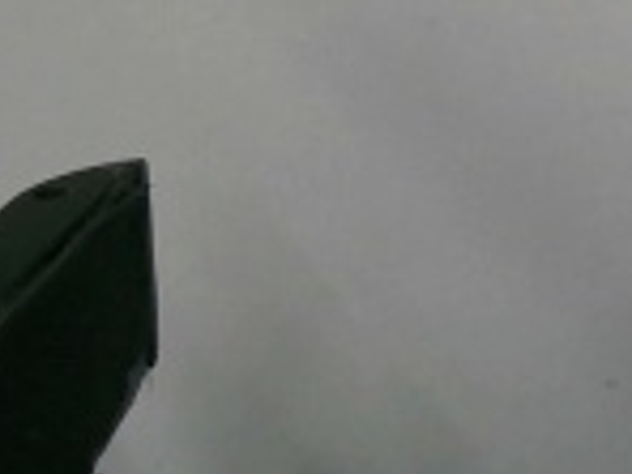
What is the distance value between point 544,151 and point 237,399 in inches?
2.30

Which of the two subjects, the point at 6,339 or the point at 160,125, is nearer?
the point at 6,339

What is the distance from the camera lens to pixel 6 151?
0.156 metres

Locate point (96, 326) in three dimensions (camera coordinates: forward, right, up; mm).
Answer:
(80, -18, -7)

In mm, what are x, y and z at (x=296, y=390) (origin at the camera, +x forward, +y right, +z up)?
(127, -2, -20)

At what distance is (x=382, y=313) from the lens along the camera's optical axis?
131 millimetres

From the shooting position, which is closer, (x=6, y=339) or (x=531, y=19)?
(x=6, y=339)

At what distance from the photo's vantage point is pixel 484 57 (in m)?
0.152

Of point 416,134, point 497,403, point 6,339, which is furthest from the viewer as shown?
point 416,134

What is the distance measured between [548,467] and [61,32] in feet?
0.367

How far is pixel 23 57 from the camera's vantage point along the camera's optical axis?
16.7 centimetres

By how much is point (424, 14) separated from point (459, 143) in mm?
29

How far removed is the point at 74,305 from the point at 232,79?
8.7 centimetres

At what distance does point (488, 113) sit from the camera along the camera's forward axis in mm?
146

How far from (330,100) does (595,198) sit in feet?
0.151

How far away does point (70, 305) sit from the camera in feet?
0.249

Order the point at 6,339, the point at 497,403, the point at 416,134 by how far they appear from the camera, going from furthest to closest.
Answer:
the point at 416,134
the point at 497,403
the point at 6,339

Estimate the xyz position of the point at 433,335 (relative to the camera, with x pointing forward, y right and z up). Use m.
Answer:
(0.128, 0.016, -0.013)

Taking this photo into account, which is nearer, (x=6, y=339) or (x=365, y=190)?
(x=6, y=339)

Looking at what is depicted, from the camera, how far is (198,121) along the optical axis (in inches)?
6.05

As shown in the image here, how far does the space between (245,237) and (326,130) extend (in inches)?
0.87

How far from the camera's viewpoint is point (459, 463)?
11.9cm

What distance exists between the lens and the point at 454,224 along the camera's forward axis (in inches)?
5.38
